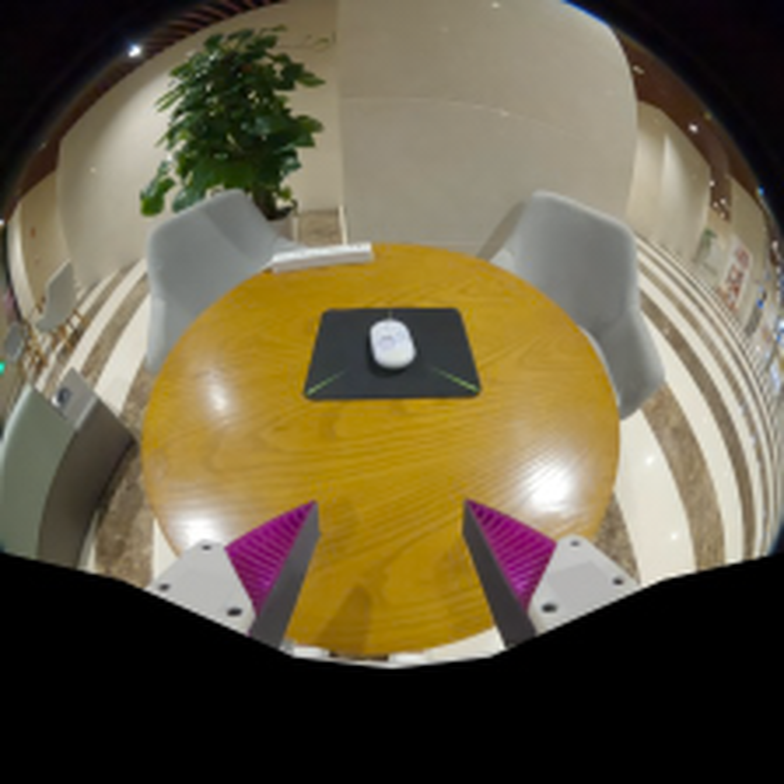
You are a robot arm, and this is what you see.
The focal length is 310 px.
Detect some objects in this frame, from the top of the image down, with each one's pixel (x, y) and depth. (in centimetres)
gray chair: [225, 239], 100.7 cm
gray chair: [579, 257], 93.5 cm
white computer mouse: [393, 348], 43.8 cm
black mouse pad: [341, 365], 45.5 cm

